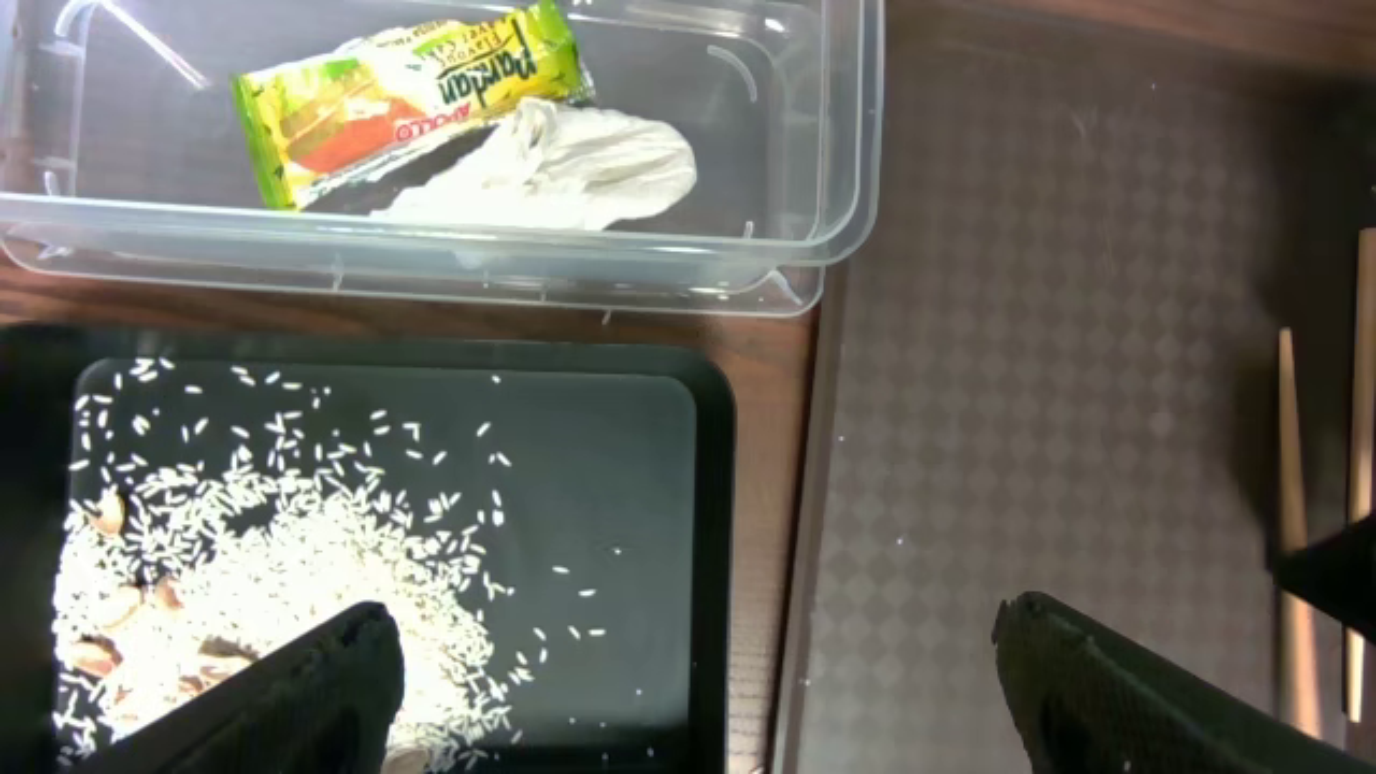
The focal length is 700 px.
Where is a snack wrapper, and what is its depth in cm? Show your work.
Location: (355, 108)
Endpoints: (249, 148), (576, 48)
Size in pixels = √((576 - 249)² + (148 - 48)²) = 342 px
True size ≈ 13.3 cm
Depth = focal length · true size / size in pixels = 700 · 13.3 / 342 = 27.2 cm
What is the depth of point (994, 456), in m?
0.319
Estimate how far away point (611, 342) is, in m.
0.301
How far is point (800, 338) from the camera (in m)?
0.311
